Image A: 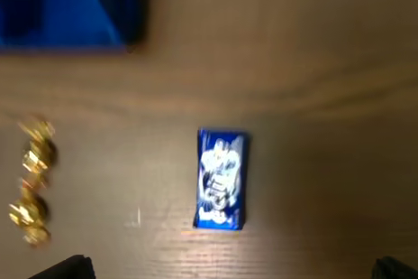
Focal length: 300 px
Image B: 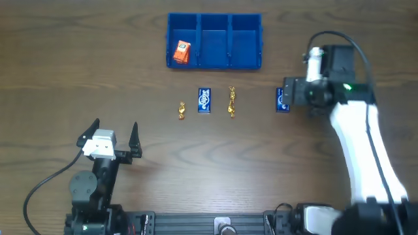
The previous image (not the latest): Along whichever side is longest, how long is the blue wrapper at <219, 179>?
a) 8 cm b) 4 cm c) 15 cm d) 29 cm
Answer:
a)
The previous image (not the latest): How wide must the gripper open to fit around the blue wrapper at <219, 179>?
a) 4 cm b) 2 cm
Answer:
a)
